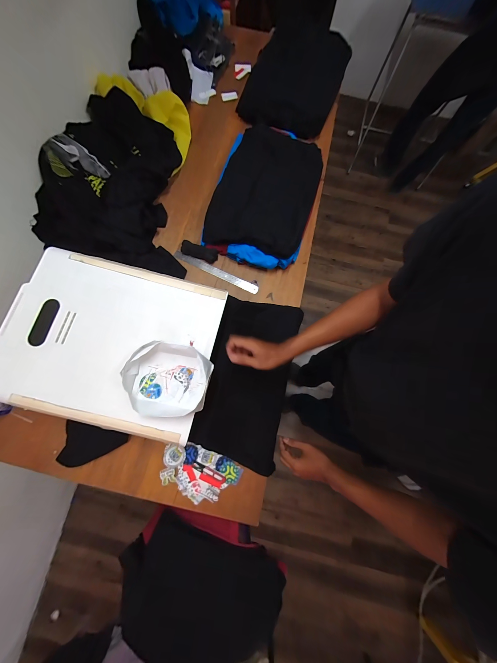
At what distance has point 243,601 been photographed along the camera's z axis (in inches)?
31.75

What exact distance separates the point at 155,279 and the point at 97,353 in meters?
0.235

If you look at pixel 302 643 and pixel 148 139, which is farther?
pixel 302 643

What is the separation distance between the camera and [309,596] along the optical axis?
1.277 metres

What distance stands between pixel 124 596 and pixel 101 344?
31.96 inches

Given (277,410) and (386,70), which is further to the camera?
(386,70)

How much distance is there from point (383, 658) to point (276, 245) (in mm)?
2176

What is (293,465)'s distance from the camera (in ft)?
1.841

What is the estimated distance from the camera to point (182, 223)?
819 millimetres

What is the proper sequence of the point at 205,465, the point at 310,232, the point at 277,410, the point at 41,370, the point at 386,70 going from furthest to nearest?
the point at 386,70, the point at 310,232, the point at 277,410, the point at 205,465, the point at 41,370

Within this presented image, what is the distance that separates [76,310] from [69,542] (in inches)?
58.88

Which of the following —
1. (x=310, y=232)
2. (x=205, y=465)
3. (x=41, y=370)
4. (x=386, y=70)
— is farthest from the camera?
(x=386, y=70)

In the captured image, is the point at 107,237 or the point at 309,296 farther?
the point at 309,296

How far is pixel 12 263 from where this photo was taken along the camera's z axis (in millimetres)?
892

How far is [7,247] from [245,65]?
4.067 feet

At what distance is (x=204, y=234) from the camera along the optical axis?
30.39 inches

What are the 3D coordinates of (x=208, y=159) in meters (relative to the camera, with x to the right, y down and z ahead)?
(-0.167, -0.715, 0.919)

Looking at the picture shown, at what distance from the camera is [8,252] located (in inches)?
34.31

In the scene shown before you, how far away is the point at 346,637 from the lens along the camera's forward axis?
3.875 feet

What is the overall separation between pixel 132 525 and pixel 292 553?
0.968 metres

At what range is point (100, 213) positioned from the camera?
0.692 metres

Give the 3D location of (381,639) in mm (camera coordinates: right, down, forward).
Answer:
(728, 1686, 1207)

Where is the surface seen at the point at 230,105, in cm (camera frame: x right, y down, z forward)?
(-7.8, -97.4, 95.3)
